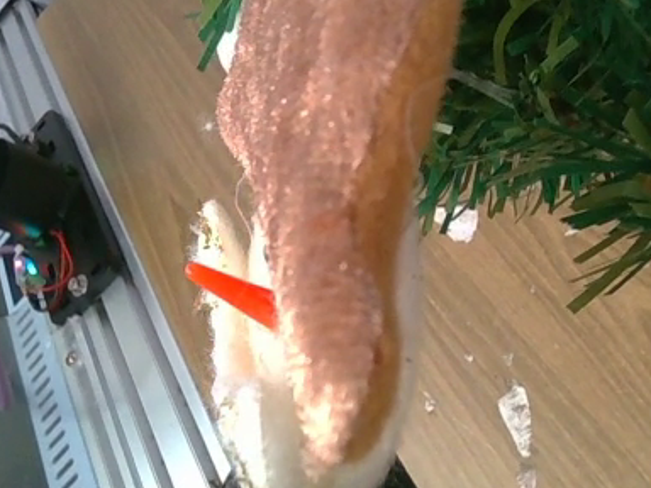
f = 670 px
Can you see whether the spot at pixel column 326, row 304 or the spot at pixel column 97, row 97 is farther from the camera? spot at pixel column 97, row 97
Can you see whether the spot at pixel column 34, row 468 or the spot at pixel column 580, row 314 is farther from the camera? spot at pixel column 34, row 468
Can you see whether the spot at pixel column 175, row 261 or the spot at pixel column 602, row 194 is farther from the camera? spot at pixel column 175, row 261
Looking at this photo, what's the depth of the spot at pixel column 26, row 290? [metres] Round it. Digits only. 0.47
